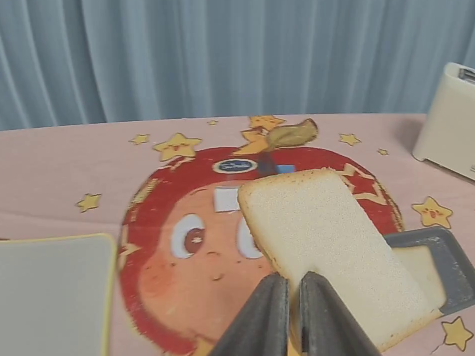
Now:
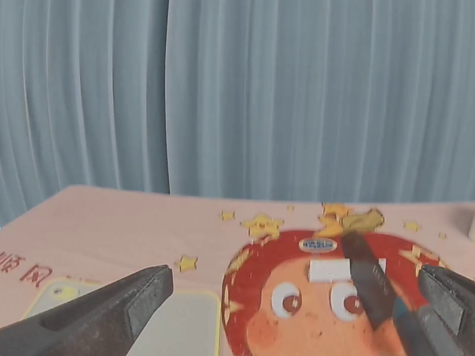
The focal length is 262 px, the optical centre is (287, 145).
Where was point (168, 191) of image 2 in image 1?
[101, 117]
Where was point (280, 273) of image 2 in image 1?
[186, 204]
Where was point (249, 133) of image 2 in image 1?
[181, 42]
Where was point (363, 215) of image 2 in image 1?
[294, 128]
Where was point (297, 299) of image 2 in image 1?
[200, 234]
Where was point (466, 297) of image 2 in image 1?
on the gripper
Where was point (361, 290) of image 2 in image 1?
hidden
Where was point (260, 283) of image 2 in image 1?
[162, 217]
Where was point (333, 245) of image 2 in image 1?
[252, 165]
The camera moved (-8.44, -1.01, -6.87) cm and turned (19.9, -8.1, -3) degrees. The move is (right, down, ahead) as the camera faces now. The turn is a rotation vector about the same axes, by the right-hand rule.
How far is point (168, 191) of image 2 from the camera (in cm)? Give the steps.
In image 1: (101, 117)
Lens distortion: too large to triangulate
Estimated depth ≈ 111.7 cm
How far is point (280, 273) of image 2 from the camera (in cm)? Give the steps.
In image 1: (186, 204)
Lens distortion: too large to triangulate
Estimated depth ≈ 36.8 cm
